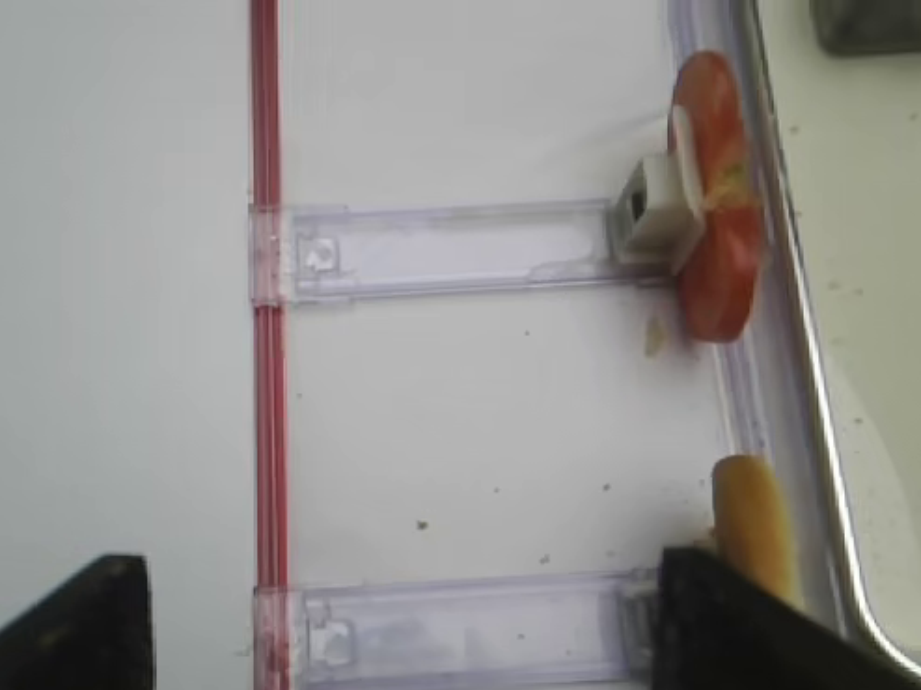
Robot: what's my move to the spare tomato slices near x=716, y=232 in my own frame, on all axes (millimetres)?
right by 98 millimetres, up by 17 millimetres, forward by 176 millimetres
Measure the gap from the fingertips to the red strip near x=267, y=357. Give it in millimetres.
218 millimetres
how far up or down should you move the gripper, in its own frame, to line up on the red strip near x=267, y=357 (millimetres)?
down by 34 millimetres
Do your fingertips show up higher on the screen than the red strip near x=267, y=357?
no
